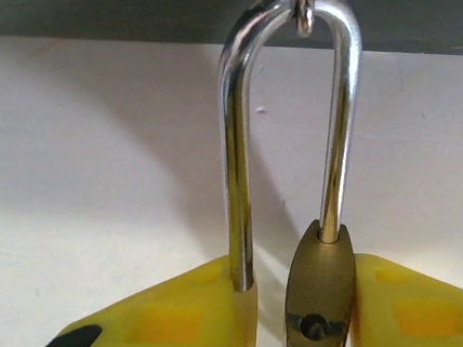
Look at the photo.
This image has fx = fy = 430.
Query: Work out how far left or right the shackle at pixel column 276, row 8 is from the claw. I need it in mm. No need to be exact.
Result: 4 mm left.
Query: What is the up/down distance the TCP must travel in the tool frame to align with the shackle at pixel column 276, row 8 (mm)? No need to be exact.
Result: 60 mm up.
